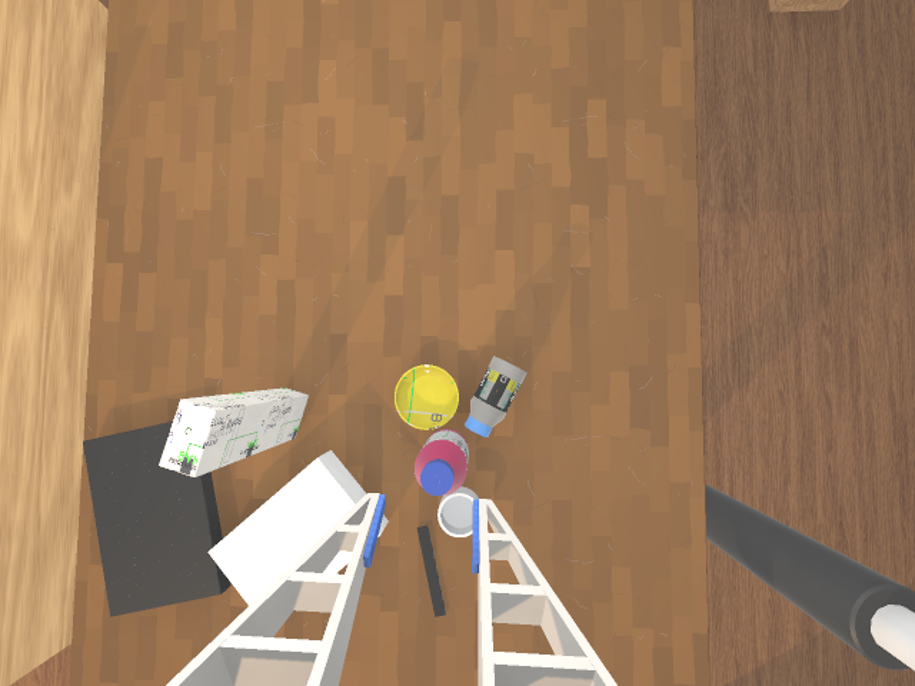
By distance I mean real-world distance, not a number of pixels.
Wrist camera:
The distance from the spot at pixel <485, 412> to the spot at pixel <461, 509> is 12.6 centimetres.
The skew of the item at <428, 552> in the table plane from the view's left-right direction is 78°.
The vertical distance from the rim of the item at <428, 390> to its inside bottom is 1.4 centimetres.
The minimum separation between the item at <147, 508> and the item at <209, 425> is 8.4 centimetres.
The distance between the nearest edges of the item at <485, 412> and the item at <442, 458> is 1.4 centimetres.
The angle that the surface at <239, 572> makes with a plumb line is 90°.
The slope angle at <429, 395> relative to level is 0°.
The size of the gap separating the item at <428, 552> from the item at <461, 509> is 2.0 centimetres.
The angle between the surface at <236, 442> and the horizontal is 90°.
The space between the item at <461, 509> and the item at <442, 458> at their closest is 1.8 centimetres.
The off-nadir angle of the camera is 4°.
